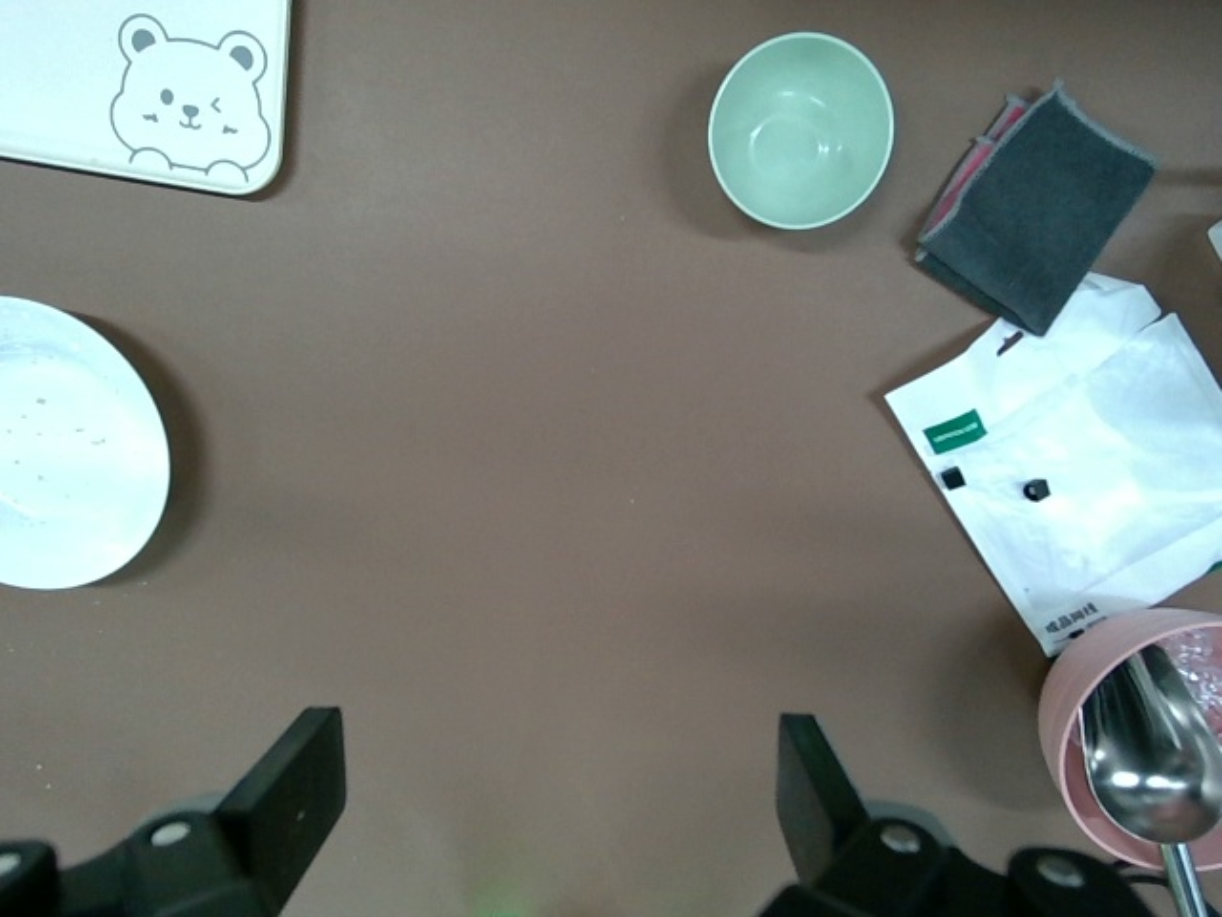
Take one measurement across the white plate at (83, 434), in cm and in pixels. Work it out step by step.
True size: about 20.3 cm
Edges: (84, 325), (84, 583)
Size in pixels = 583 - 325 = 258 px
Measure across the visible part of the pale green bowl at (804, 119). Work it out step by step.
True size: about 12.0 cm
Edges: (709, 130), (892, 130)
Size in pixels = 892 - 709 = 183 px
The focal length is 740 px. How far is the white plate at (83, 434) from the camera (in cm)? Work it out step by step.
Depth = focal length * true size / size in pixels = 740 * 20.3 / 258 = 58.2 cm
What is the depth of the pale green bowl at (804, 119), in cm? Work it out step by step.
Depth = focal length * true size / size in pixels = 740 * 12.0 / 183 = 48.5 cm
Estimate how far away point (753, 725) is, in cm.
62.7
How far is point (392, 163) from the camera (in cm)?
53.8
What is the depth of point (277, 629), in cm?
61.6
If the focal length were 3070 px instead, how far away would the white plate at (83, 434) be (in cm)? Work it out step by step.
Depth = focal length * true size / size in pixels = 3070 * 20.3 / 258 = 241.6 cm
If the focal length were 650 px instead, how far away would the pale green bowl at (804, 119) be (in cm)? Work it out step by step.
Depth = focal length * true size / size in pixels = 650 * 12.0 / 183 = 42.6 cm
